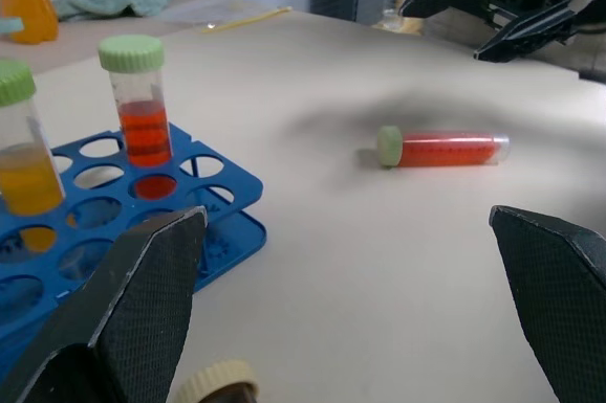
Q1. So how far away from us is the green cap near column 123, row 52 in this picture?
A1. 21.2 centimeters or so.

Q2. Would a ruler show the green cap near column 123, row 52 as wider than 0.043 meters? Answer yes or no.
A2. no

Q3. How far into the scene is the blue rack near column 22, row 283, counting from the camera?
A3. The camera is 17.9 centimeters from the blue rack near column 22, row 283.

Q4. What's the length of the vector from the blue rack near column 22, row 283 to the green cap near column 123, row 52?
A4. Best guess: 11.9 centimeters.

